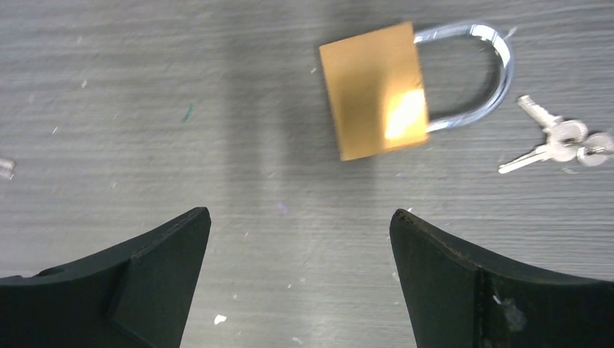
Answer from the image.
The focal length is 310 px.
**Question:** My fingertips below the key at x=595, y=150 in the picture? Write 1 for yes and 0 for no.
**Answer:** 1

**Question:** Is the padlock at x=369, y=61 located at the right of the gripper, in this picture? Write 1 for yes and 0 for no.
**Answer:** 1

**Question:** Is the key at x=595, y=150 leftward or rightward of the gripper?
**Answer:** Right

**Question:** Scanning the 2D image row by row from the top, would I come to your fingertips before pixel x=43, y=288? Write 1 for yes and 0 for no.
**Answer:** 1

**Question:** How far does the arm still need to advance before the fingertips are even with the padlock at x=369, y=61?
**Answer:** 2.9 in

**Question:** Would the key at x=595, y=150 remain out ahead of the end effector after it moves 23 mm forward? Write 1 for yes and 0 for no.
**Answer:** 1

